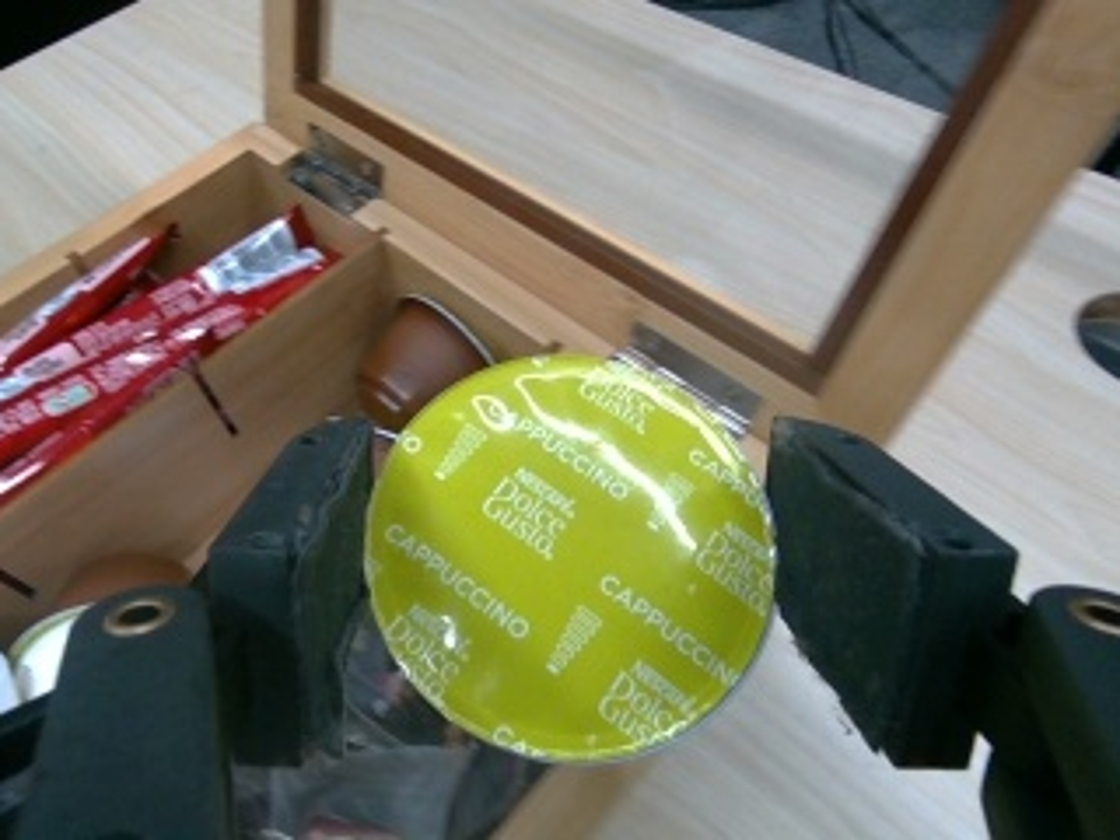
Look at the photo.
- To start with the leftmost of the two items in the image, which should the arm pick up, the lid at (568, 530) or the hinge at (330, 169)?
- The hinge
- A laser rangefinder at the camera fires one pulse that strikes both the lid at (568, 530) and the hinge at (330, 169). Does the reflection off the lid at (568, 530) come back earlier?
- Yes
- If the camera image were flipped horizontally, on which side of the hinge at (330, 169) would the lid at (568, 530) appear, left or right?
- Left
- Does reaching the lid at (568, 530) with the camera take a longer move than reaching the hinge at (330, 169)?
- No
